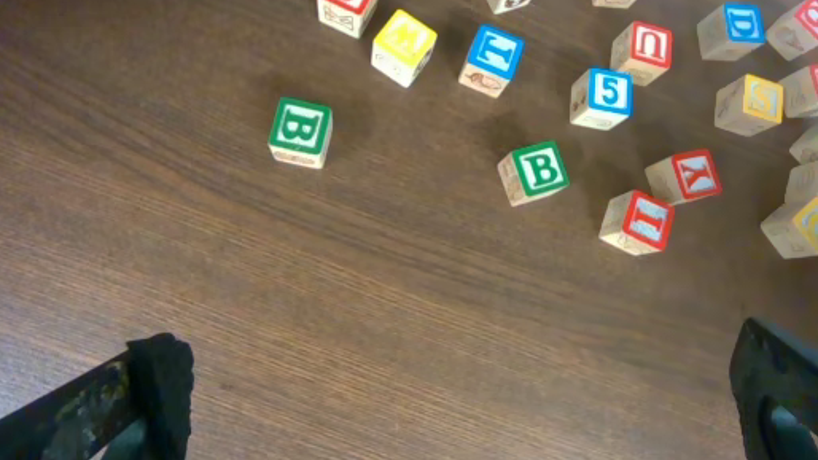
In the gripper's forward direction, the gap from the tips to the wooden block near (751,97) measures 27.7 centimetres.
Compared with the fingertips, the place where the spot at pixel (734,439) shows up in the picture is lower.
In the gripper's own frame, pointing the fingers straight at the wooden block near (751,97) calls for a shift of 21.4 centimetres right and 3.5 centimetres down.
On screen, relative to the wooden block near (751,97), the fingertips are lower.
